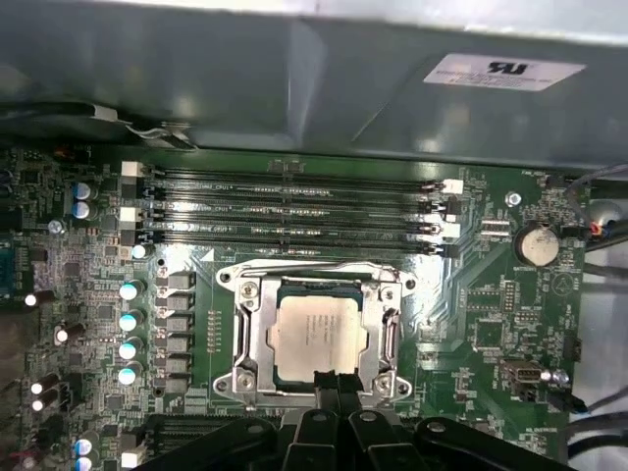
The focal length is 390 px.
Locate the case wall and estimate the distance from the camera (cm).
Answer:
(293, 88), 10.9 cm

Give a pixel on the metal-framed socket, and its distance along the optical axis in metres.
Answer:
(245, 338), 0.196 metres

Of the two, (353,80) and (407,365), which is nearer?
(353,80)

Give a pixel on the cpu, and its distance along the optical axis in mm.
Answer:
(319, 332), 195 mm

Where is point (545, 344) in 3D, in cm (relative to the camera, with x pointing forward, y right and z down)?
(21.3, 12.8, 5.8)

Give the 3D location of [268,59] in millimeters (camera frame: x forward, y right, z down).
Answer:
(89, -11, -42)

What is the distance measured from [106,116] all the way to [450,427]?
160 mm

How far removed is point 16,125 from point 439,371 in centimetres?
22.2

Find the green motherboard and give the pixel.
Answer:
(491, 293)

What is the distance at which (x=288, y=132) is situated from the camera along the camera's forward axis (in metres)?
0.165

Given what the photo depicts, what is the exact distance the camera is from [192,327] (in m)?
0.198

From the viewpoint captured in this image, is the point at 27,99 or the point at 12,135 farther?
the point at 12,135

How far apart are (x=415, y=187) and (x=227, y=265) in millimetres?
104

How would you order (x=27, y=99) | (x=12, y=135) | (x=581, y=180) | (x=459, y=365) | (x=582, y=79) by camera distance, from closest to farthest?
(x=582, y=79)
(x=27, y=99)
(x=12, y=135)
(x=581, y=180)
(x=459, y=365)

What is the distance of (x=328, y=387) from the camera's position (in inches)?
5.76

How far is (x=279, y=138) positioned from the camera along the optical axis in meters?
0.177

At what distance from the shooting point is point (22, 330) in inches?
7.13

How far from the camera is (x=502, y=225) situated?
0.207 m

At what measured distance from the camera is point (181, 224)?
193 mm

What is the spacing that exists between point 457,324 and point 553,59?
0.157m

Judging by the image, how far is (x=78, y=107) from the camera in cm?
13.9
